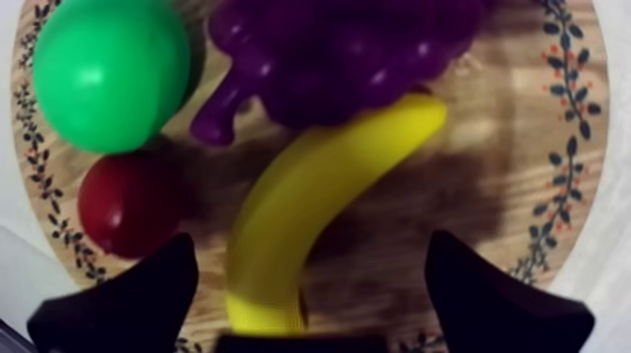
Prompt: distance camera the banana seen at (310, 188)
A: 8 inches
B: 5 inches
Response: B: 5 inches

Prompt: What distance separates the board seen at (487, 188) from the camera?
A: 14 inches
B: 9 inches
C: 23 inches
D: 6 inches
Response: D: 6 inches

Prompt: What is the distance between the camera and the grapes seen at (347, 48)?
A: 2 inches
B: 4 inches
Response: B: 4 inches

